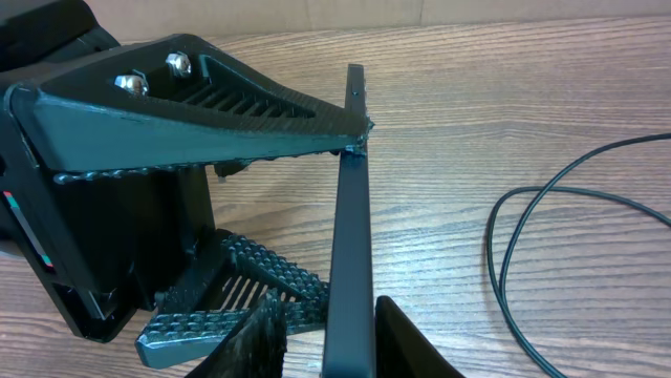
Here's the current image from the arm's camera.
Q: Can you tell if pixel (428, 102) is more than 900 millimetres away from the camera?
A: no
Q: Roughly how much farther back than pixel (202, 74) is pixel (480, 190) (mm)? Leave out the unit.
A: 240
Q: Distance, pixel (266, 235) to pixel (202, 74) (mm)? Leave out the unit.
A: 262
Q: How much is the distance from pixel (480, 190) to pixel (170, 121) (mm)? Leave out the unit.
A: 332
